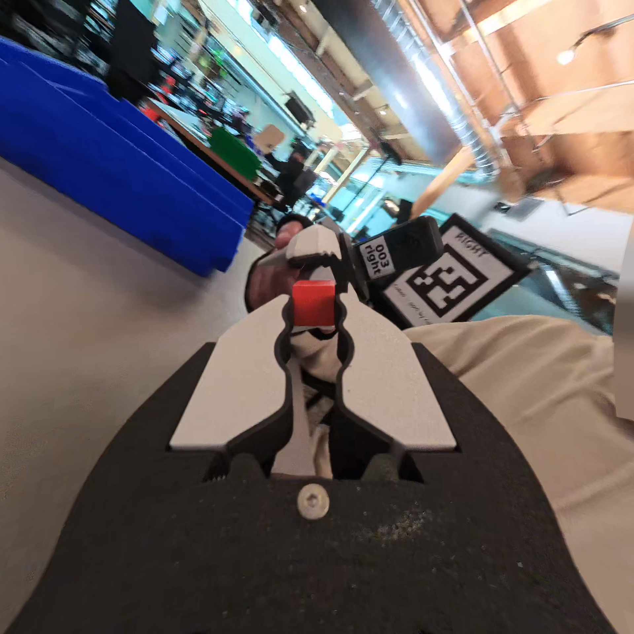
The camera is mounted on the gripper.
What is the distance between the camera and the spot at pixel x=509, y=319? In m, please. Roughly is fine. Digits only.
0.45

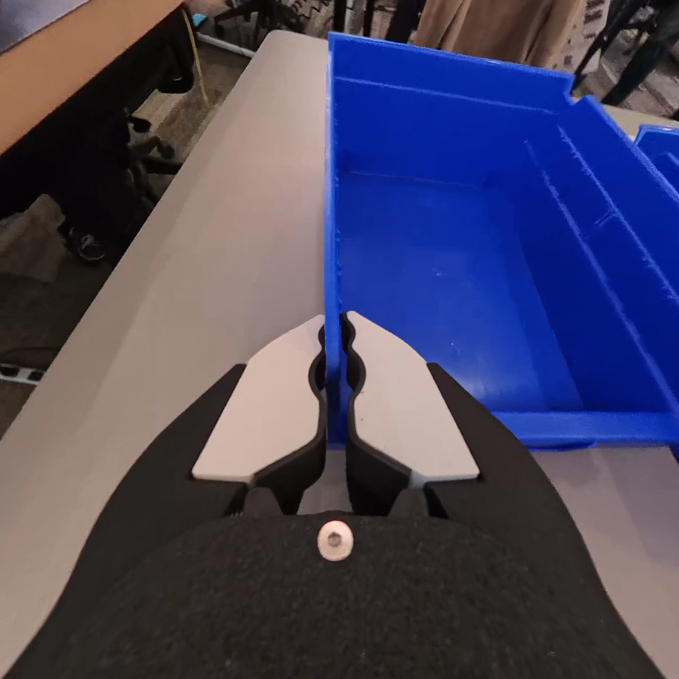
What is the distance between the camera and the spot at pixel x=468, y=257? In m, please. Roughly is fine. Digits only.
0.27

